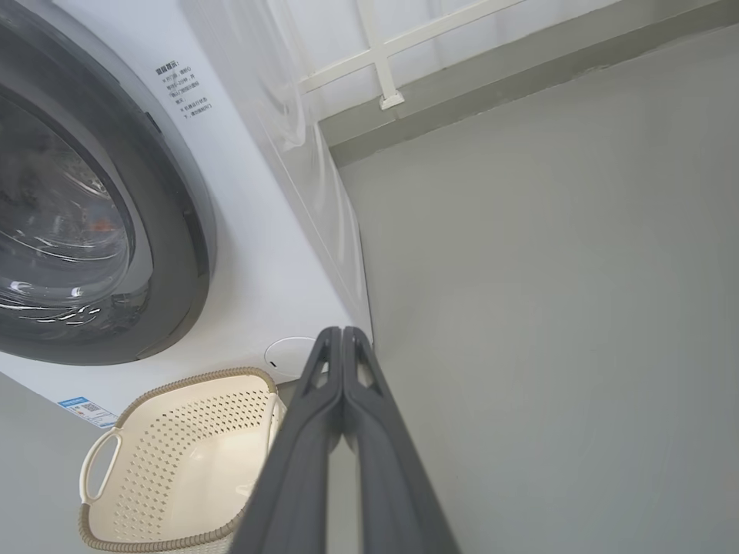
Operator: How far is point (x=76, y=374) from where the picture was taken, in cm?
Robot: About 57.6 centimeters.
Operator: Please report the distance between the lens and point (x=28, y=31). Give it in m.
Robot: I'd estimate 0.260 meters.
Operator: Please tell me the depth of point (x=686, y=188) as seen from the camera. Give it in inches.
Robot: Its depth is about 28.4 inches.
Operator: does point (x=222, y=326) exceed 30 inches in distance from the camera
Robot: nope
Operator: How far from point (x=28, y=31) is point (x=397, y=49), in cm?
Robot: It's about 108.9 centimeters.
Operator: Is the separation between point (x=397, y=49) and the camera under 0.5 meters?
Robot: nope
